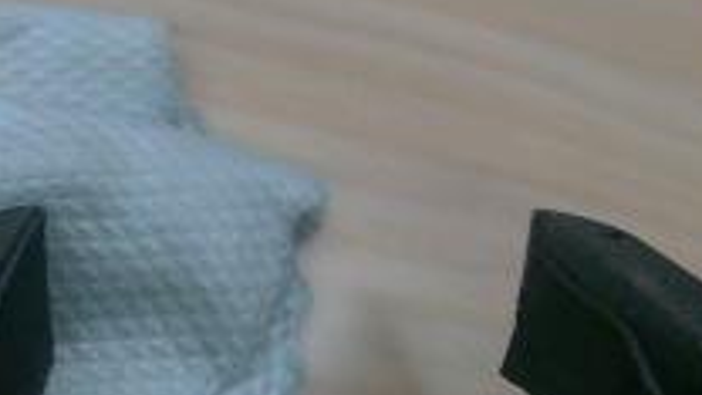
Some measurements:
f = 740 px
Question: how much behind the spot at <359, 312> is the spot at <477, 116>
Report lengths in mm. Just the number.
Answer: 22

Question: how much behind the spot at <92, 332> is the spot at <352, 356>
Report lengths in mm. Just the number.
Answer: 34

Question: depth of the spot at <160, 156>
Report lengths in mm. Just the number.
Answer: 98

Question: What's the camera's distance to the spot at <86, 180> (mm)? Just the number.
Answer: 92

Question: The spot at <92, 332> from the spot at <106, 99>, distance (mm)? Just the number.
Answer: 35

